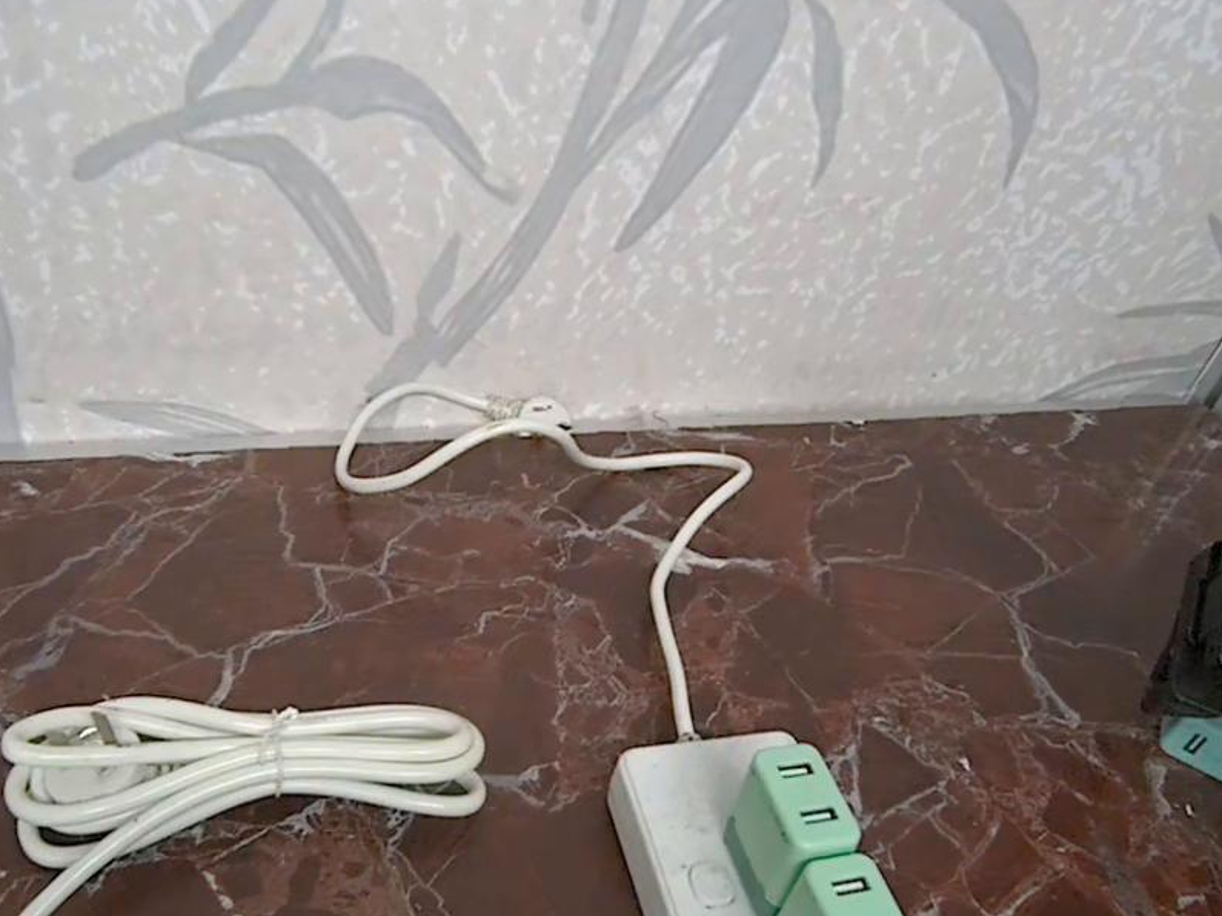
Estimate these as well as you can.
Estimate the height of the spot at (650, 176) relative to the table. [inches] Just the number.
5.0

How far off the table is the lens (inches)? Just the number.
14.1

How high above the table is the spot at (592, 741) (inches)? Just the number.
0.0

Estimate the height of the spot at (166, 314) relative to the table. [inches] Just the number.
2.1

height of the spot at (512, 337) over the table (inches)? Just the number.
1.4

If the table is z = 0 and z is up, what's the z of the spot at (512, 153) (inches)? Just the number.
5.4

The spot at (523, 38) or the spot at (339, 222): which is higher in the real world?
spot at (523, 38)

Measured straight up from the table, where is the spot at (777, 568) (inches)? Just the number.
0.0

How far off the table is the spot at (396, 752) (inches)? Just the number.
1.1

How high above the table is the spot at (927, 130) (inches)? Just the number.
6.1

